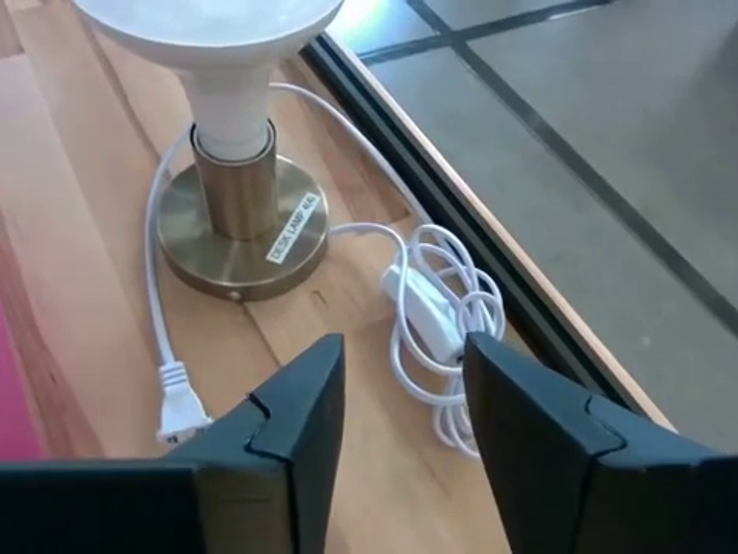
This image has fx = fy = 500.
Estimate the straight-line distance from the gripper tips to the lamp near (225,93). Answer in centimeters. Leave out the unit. 13.6
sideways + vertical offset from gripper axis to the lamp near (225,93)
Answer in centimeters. left by 6.5, up by 5.3
